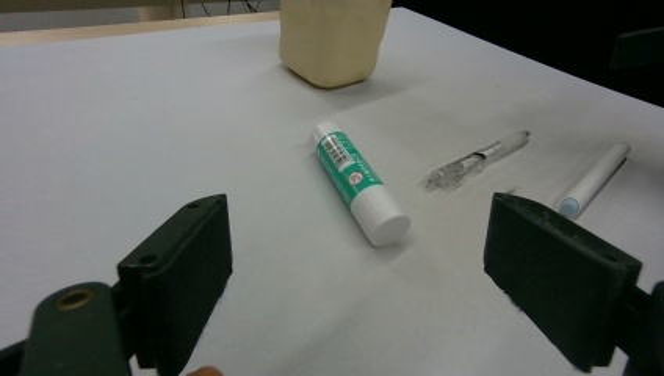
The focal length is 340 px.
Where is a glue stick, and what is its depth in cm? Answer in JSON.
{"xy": [381, 218], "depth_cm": 18.6}
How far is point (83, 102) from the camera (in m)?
0.263
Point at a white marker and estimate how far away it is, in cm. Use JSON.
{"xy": [581, 193], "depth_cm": 25.5}
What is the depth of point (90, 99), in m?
0.268
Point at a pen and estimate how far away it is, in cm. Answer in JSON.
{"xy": [448, 176], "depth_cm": 25.6}
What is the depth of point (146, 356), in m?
0.064
